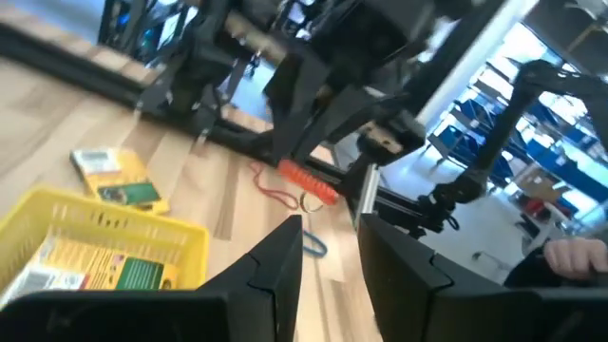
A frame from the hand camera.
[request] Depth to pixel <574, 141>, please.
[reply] 452.9 centimeters.
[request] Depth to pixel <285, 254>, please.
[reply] 7.3 centimeters.
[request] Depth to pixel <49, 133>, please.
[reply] 38.3 centimeters.
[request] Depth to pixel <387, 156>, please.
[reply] 28.3 centimeters.
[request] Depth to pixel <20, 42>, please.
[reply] 47.3 centimeters.
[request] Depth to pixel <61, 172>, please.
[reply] 34.7 centimeters.
